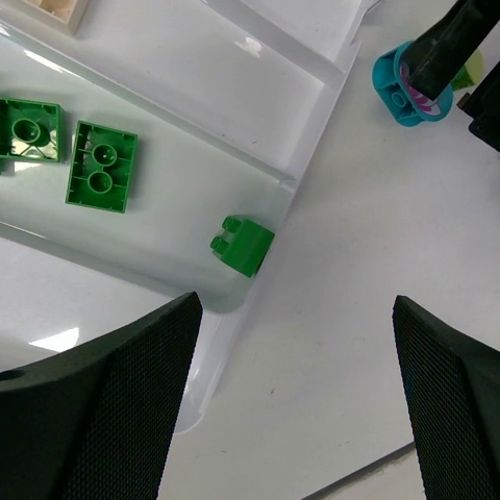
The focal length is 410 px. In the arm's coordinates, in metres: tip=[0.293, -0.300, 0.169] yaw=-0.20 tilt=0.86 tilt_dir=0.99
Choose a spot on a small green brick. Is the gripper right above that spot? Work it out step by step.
Small green brick: at (242, 247)
Spot straight below the gripper: (229, 261)
Gap right in the picture: about 0.007 m
Gap up in the picture: about 0.010 m
Picture right, in the arm's axes = (cos(yaw), sin(yaw)) = (cos(-0.20), sin(-0.20)) = (0.980, -0.199)
Picture up, in the arm's axes = (-sin(yaw), cos(yaw)) = (0.199, 0.980)
Move = gap right * picture right + gap up * picture up = 0.007 * (0.980, -0.199) + 0.010 * (0.199, 0.980) = (0.009, 0.008) m
New position = tip + move = (0.293, -0.300) + (0.009, 0.008) = (0.302, -0.292) m
Length of the move = sqrt(0.009^2 + 0.008^2) = 0.012 m
Lined up (within 0.02 m)? 0.012 < 0.02, so yes
